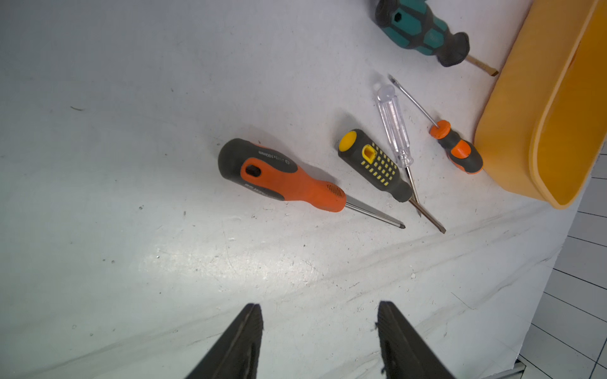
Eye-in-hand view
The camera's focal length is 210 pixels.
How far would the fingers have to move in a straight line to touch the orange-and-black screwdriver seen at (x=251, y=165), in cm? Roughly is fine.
Roughly 8 centimeters.

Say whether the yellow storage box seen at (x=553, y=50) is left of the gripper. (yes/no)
No

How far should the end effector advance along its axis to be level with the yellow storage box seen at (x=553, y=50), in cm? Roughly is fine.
Still 18 centimeters.

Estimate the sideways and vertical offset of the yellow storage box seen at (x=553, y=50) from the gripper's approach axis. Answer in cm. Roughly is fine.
You'd move 24 centimeters to the right and 11 centimeters up.

